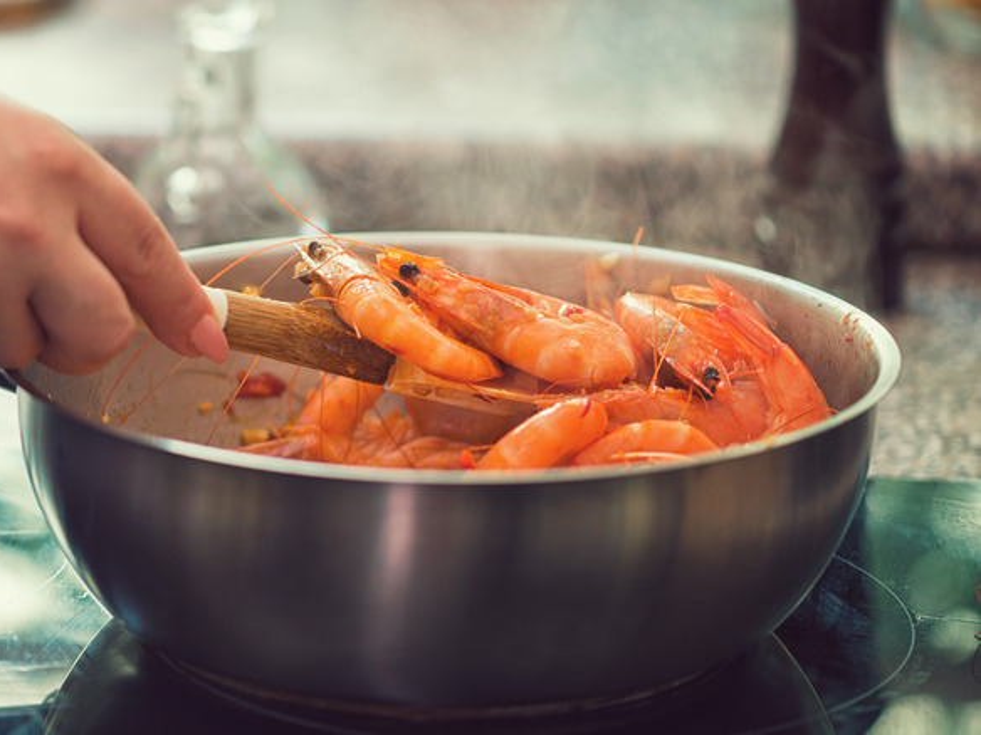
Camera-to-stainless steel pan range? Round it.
18in

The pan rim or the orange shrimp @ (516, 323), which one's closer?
the pan rim

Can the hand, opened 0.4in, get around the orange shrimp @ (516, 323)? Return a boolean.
false

